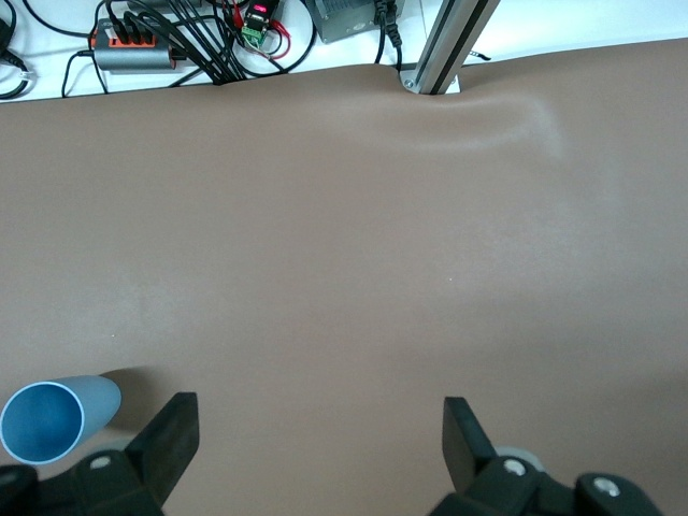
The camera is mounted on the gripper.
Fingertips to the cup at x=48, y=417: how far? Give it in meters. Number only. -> 0.45
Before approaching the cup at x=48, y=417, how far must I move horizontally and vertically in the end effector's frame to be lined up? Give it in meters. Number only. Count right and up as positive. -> -0.32, -0.13
